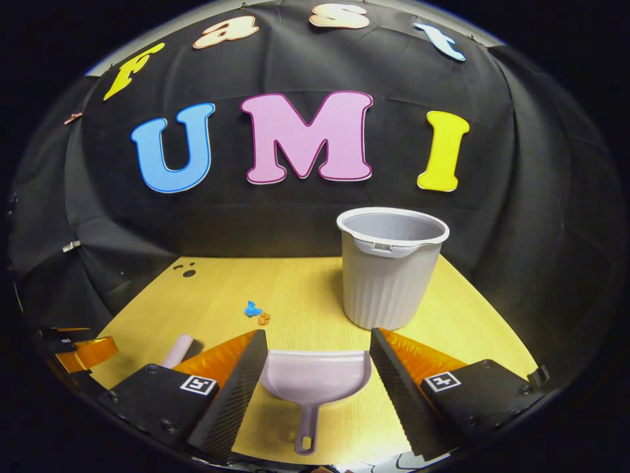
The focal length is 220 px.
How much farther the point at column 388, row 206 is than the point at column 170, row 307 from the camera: 17.8 cm.
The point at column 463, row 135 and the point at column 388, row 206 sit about 41.8 cm from each other.
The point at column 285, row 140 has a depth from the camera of 53.7 cm.
